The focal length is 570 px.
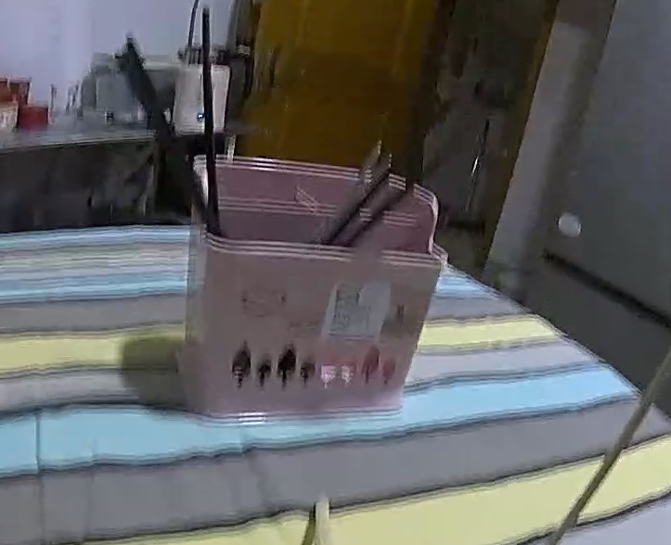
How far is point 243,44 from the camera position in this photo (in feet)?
6.397

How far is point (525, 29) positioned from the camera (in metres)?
3.438

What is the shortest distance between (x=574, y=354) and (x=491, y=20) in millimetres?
3730

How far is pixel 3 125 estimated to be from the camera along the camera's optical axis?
1323mm

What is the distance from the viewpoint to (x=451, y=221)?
13.643 ft

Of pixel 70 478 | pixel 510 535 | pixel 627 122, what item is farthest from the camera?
pixel 627 122

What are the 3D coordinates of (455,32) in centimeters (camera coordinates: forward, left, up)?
(369.3, -80.7, 172.1)

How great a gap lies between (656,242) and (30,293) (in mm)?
1222

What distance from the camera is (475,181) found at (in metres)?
4.164

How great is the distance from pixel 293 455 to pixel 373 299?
0.102m

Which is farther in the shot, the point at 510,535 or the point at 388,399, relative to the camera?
the point at 388,399

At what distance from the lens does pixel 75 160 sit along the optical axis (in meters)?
1.589

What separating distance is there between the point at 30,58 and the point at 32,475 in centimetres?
159.5

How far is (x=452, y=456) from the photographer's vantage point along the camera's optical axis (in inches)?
13.30

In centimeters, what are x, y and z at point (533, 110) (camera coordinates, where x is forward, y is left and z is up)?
(306.8, -110.2, 98.4)

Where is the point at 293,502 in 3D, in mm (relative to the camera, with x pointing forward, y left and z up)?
(271, 21, -116)

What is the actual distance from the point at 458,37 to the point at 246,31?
2312 millimetres

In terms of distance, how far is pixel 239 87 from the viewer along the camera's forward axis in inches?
60.93

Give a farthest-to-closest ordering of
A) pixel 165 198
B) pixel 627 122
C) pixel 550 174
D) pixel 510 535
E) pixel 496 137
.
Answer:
1. pixel 496 137
2. pixel 550 174
3. pixel 165 198
4. pixel 627 122
5. pixel 510 535

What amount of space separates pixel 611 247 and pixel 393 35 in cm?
120.9

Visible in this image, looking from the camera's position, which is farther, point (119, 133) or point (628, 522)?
point (119, 133)

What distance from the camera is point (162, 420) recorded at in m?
0.314

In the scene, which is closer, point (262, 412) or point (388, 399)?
point (262, 412)
